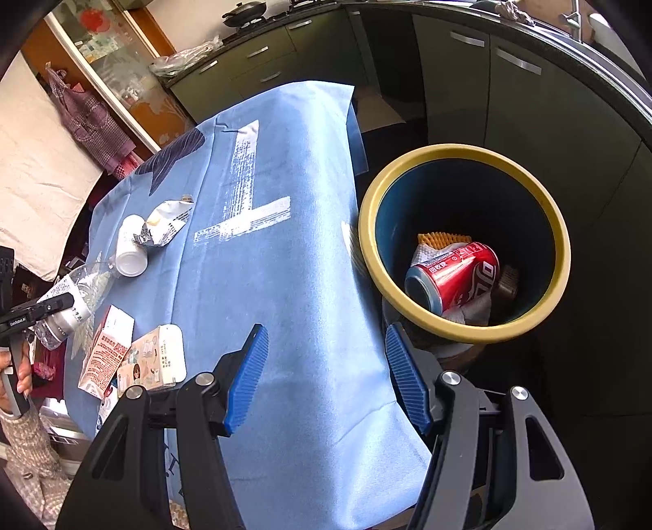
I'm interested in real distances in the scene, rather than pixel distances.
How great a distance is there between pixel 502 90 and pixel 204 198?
2.186 ft

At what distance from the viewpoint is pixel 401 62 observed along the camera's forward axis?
80.2 centimetres

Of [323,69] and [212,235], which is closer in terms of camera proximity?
[212,235]

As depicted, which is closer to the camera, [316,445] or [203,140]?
[316,445]

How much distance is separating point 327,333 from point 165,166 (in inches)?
17.59

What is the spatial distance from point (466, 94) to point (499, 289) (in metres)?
0.643

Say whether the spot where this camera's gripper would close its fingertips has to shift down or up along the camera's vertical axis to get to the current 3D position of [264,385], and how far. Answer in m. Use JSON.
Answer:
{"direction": "down", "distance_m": 0.045}

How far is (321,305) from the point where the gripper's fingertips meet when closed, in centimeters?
4.5

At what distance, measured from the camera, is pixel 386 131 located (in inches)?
49.51

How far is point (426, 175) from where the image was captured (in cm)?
28.2

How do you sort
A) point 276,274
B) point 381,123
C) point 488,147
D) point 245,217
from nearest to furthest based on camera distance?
point 276,274, point 245,217, point 488,147, point 381,123

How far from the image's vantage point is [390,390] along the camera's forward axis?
193 mm

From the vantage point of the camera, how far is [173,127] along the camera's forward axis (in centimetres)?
122.9

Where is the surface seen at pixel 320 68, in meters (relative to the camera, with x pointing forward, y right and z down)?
(1.310, -0.020, -1.371)

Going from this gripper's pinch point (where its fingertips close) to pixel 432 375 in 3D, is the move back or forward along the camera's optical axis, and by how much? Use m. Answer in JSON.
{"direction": "back", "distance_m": 0.052}

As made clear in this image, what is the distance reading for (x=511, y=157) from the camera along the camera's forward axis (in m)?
0.468

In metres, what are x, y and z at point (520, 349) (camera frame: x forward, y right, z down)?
(0.582, 0.626, 0.253)

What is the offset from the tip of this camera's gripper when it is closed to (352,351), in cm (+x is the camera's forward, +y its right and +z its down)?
(4.7, 2.0, 2.3)

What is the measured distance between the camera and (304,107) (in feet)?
0.972

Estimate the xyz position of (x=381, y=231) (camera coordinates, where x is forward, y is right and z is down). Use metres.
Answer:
(0.274, 0.065, -0.042)

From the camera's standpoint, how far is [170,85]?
112.6 cm

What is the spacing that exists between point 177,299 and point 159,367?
0.075 metres

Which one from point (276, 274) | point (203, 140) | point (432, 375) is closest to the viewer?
point (432, 375)

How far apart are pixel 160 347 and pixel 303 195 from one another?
19.1 centimetres

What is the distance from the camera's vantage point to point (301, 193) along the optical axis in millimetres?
223

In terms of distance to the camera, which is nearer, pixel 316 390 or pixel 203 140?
pixel 316 390

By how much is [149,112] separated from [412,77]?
1.429 metres
